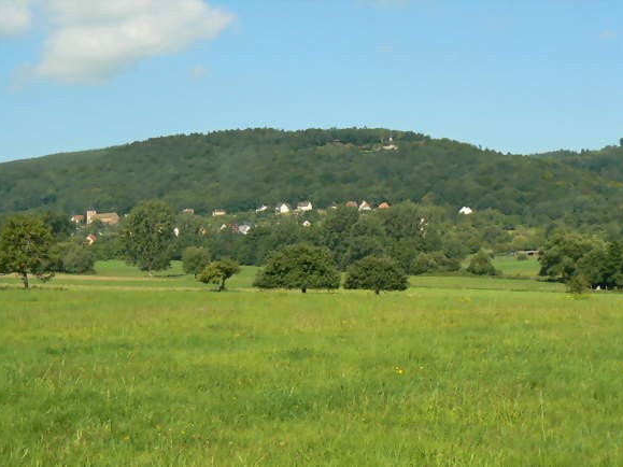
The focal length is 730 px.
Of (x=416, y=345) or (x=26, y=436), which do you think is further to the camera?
(x=416, y=345)

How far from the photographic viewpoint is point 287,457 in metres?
8.59

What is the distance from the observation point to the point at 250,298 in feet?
121

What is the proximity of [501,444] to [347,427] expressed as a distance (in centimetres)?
205

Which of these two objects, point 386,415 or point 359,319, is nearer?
point 386,415

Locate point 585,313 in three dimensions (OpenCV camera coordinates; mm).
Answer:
(9925, 2902, 26289)

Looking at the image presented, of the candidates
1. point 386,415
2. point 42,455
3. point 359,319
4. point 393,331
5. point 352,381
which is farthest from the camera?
point 359,319

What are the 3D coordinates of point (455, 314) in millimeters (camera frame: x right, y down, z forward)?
(5110, 2882, 25761)

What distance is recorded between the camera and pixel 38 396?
37.7ft

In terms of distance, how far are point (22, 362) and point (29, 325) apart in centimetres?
783

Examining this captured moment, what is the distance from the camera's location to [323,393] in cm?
1212

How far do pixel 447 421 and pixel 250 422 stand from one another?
2824 millimetres

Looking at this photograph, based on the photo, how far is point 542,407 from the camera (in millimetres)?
11224

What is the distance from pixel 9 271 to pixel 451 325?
52.3 meters

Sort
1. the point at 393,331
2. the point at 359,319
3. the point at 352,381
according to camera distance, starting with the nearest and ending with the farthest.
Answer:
the point at 352,381 < the point at 393,331 < the point at 359,319

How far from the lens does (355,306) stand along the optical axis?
3061 cm

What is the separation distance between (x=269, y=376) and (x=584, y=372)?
6.01 m

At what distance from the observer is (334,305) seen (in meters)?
31.9

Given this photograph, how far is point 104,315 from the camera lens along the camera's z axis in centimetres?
2541

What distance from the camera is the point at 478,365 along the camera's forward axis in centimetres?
1465

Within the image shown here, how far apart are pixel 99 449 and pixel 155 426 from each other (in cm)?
122

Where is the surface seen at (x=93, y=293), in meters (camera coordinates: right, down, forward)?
(-12.57, 3.44, 41.85)

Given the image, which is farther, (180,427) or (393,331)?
(393,331)
